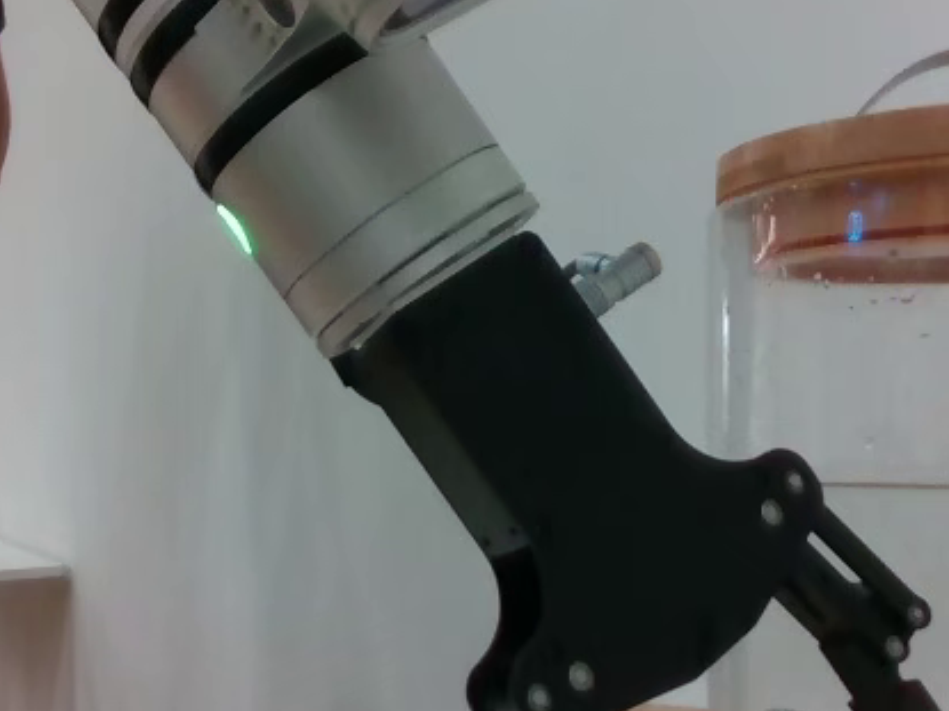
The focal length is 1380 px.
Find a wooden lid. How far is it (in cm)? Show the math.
Pixel: (911, 140)
Edges: (920, 107), (928, 171)
Size in pixels = sqrt((928 - 920)**2 + (171 - 107)**2) = 64 px
True size ~ 1.7 cm
Depth = focal length * true size / size in pixels = 1380 * 1.7 / 64 = 36.7 cm
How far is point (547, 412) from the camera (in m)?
0.284
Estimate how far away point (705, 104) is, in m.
0.804
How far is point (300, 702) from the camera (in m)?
1.318
